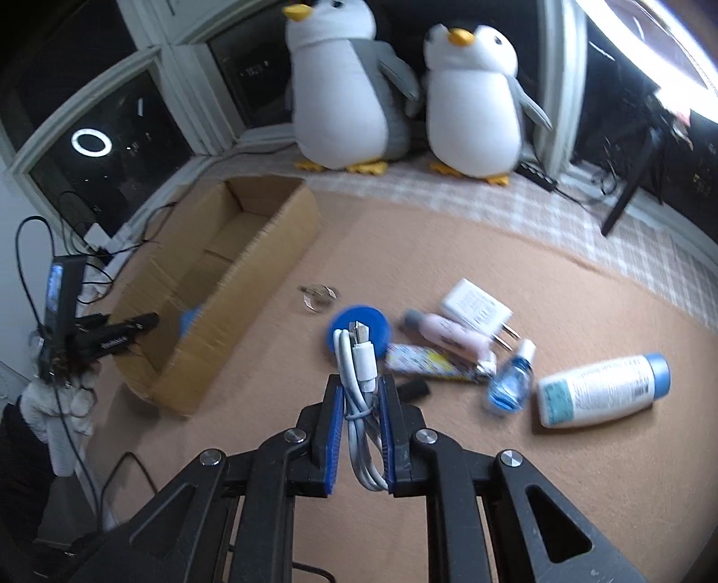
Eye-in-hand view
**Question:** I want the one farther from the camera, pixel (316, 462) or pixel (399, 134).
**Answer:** pixel (399, 134)

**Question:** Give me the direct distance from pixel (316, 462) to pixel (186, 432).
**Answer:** 226 millimetres

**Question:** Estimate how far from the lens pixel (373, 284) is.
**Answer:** 254 millimetres

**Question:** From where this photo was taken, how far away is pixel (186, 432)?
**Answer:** 214 millimetres

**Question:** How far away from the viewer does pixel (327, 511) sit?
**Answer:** 163 millimetres

